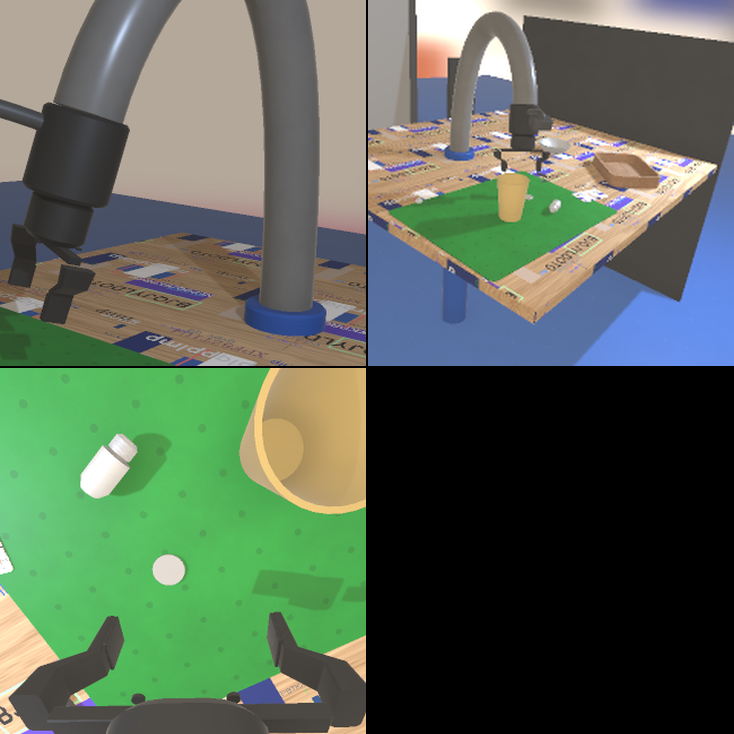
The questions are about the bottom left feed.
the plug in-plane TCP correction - left: 5.6 centimeters and up: 7.7 centimeters
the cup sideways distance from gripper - right: 7.9 centimeters
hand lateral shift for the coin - left: 2.3 centimeters
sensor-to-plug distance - 16.5 centimeters
